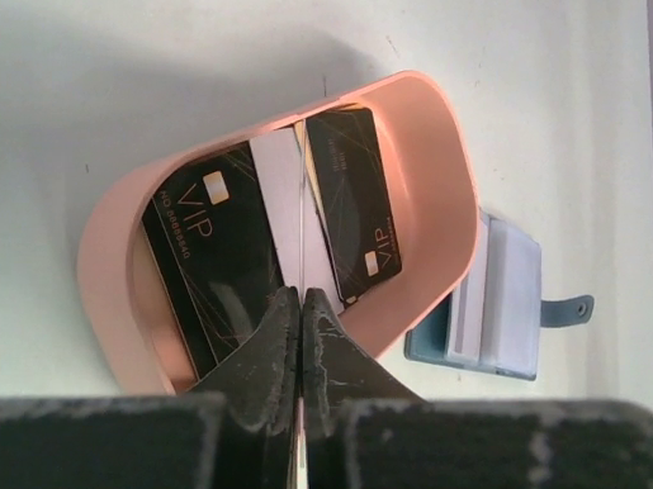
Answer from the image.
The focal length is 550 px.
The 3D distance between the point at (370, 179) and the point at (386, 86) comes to 5 centimetres.
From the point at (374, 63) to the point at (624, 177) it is 44 centimetres.
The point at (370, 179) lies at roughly 27 centimetres from the camera.
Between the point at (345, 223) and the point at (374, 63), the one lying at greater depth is the point at (374, 63).
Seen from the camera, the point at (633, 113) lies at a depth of 65 centimetres.
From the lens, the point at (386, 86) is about 25 centimetres away.
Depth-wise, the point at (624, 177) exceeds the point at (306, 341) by 51 centimetres.
